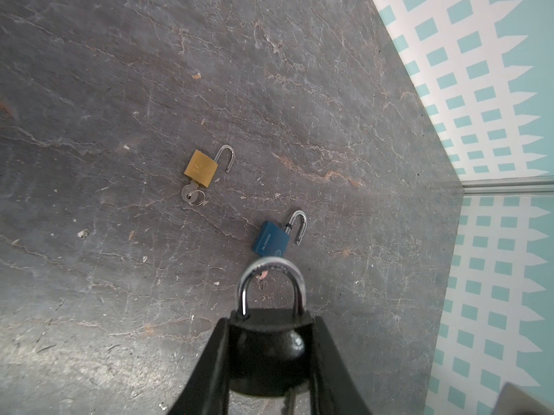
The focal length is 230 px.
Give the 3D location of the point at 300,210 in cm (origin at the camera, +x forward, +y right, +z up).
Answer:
(29.8, 2.9, -0.3)

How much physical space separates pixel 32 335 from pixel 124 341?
0.056 m

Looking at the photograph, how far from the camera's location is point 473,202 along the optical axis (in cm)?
71.4

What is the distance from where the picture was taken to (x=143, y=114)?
0.187 metres

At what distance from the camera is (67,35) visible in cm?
15.6

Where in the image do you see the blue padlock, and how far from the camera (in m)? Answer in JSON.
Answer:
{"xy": [271, 239], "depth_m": 0.255}

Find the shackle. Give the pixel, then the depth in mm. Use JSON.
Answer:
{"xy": [272, 284], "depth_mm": 274}

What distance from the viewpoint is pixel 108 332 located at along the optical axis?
0.579ft

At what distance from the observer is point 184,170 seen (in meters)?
0.209

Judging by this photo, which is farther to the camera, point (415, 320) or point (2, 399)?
point (415, 320)

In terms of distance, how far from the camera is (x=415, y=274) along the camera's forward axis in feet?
1.657

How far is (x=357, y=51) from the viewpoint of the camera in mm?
368

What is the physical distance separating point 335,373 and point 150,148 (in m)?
0.197

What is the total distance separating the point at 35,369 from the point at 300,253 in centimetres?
24.7

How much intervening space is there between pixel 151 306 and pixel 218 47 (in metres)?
0.237

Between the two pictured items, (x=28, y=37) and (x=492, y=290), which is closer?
(x=28, y=37)

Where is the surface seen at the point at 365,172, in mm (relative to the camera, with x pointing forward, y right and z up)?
(386, 145, 54)

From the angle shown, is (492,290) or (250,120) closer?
(250,120)

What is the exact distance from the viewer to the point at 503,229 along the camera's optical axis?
2.086 feet

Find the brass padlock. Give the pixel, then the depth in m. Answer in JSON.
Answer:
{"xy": [200, 168], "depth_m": 0.208}
